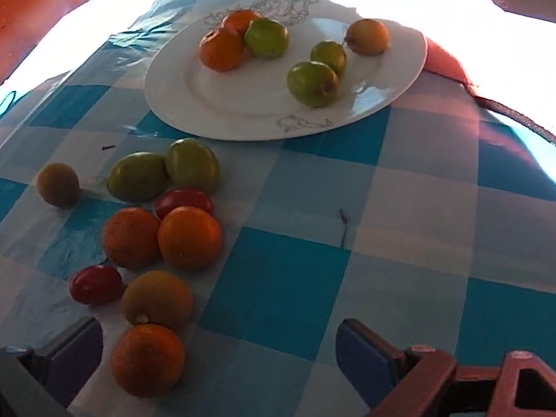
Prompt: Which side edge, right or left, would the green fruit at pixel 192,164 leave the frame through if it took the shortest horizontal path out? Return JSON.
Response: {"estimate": "left"}

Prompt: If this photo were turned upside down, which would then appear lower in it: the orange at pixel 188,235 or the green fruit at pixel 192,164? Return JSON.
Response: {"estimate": "the green fruit"}

